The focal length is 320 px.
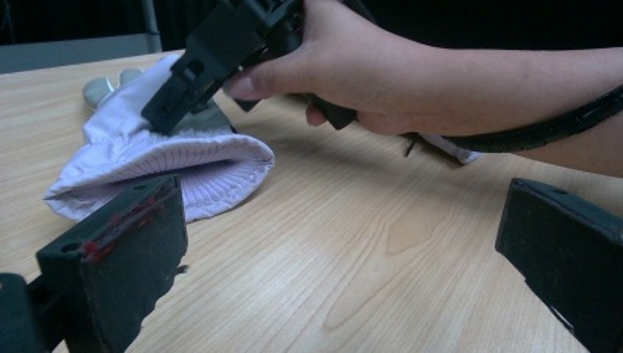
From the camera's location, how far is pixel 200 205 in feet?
0.623

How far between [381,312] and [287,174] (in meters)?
0.122

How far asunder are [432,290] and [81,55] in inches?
42.24

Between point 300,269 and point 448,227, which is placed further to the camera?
point 448,227

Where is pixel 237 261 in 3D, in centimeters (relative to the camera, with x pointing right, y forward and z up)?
(-3.8, 16.5, -4.4)

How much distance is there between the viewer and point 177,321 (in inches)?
5.29

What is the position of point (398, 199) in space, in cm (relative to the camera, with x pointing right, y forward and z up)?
(6.2, 22.1, -1.6)

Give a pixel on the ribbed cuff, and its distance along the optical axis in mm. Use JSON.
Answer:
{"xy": [213, 172], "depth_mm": 199}

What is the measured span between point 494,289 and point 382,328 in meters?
0.067

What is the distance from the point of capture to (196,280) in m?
0.152

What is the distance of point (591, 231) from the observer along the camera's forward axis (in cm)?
6.2

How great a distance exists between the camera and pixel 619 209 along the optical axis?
229 millimetres

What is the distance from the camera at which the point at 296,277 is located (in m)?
0.159

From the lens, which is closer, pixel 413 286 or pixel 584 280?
pixel 584 280

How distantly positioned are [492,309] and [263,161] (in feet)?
0.489

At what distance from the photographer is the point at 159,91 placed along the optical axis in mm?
207

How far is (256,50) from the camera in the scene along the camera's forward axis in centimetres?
20.6

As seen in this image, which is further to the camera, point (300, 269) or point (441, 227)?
point (441, 227)
